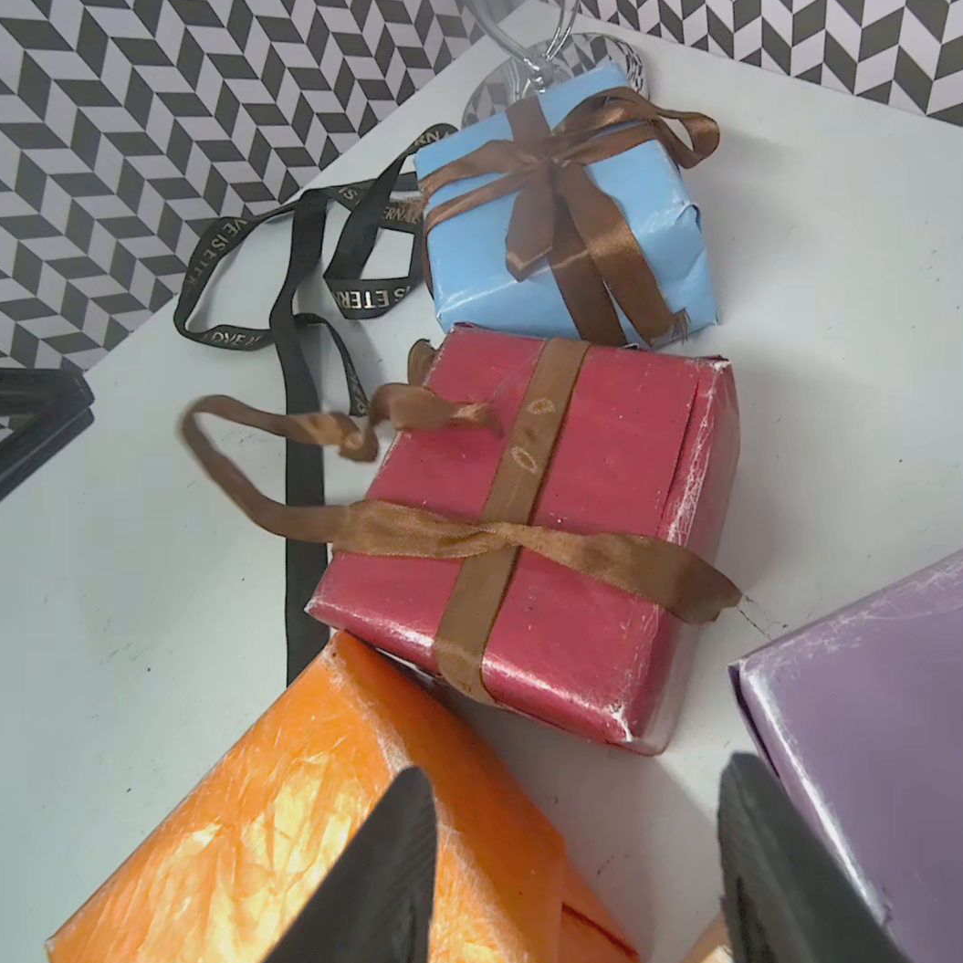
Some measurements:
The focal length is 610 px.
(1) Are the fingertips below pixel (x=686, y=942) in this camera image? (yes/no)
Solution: no
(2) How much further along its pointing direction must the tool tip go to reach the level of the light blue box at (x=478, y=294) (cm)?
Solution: 23.4 cm
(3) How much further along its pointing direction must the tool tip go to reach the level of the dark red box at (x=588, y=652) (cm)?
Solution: 8.6 cm
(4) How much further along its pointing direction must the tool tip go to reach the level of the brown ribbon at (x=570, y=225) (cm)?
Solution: 24.5 cm
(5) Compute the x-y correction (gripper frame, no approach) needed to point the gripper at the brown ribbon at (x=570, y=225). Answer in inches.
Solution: 0.6 in to the right, 1.7 in up
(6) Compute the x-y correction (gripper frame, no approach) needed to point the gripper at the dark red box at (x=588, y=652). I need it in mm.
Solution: 14 mm to the right, 57 mm down
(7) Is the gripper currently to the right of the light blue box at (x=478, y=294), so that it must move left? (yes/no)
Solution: yes
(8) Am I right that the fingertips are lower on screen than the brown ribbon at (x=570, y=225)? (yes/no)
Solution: yes
